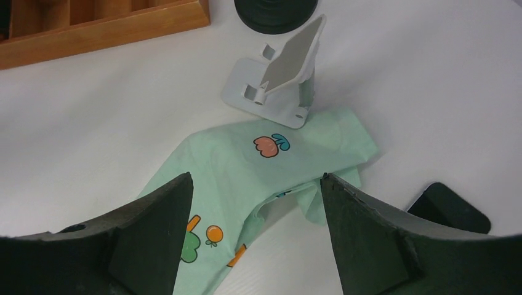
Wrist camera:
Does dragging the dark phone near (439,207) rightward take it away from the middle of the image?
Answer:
yes
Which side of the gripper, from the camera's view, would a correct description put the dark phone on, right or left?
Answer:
right
